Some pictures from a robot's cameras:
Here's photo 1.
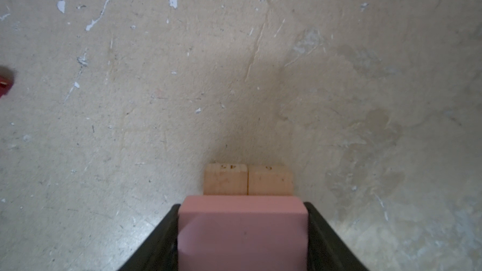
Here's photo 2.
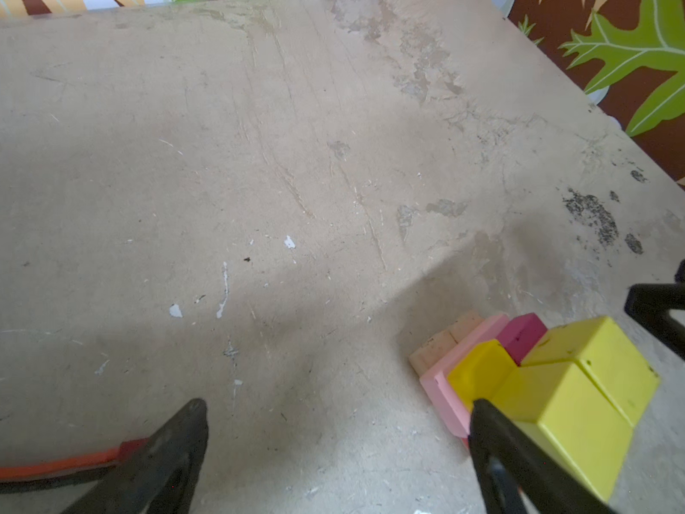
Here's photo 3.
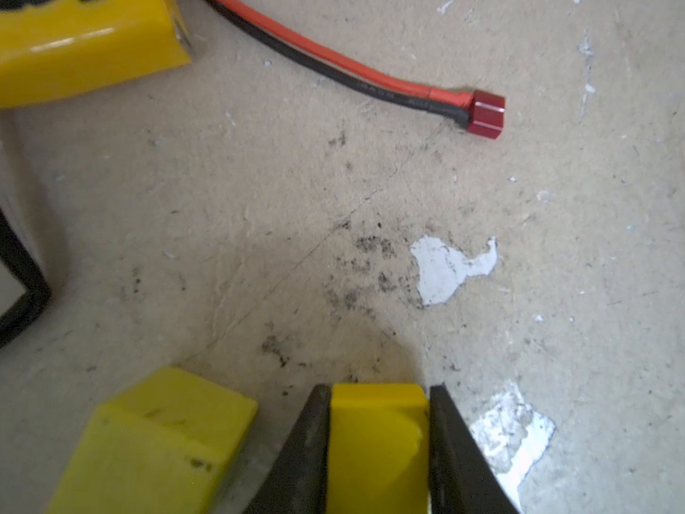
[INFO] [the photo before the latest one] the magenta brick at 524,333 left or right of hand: Right
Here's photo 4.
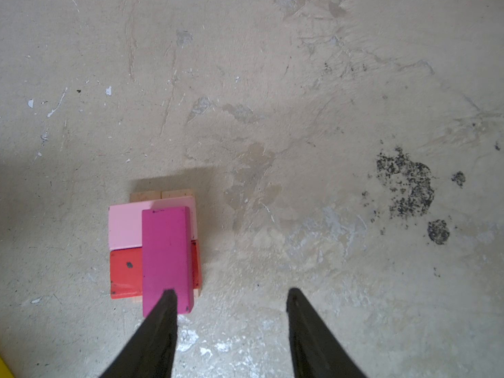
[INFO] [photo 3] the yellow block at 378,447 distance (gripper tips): 14 mm
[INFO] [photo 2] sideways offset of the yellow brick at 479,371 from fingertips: Right by 65 mm
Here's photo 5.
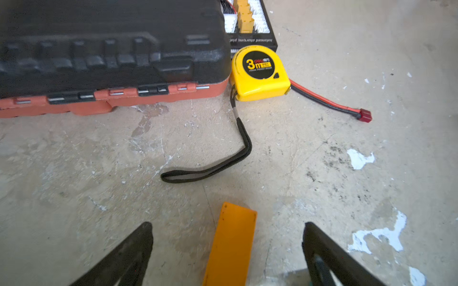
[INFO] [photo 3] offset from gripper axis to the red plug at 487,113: Right by 37 mm, up by 70 mm
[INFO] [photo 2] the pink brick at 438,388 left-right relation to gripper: Right
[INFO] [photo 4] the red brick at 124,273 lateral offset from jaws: Left by 70 mm
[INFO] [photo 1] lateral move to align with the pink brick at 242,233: Right by 2 mm
